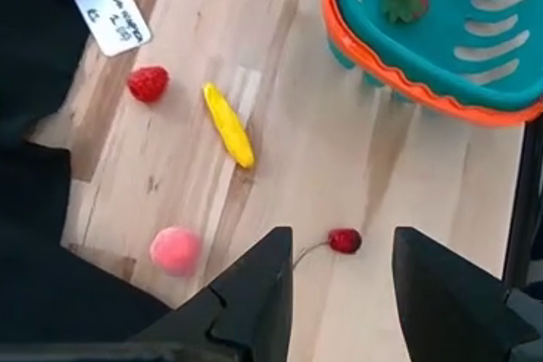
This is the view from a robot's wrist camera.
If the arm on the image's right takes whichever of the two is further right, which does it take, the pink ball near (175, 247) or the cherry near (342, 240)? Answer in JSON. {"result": "the cherry"}
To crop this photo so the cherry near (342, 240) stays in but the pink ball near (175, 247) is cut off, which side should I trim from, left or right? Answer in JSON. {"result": "left"}
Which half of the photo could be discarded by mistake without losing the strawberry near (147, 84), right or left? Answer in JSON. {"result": "right"}
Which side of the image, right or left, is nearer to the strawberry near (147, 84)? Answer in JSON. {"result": "left"}
